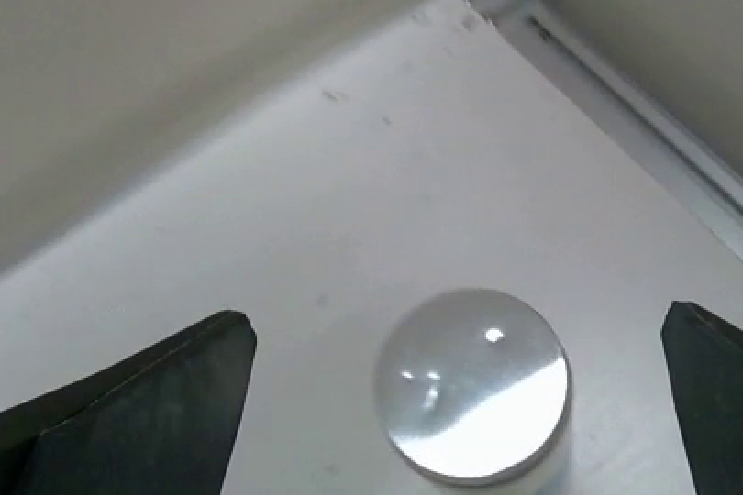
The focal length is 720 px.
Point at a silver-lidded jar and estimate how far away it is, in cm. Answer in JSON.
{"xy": [474, 393], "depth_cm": 21.4}
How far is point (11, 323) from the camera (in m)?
0.431
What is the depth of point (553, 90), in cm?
46.1
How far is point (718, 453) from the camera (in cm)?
11.5
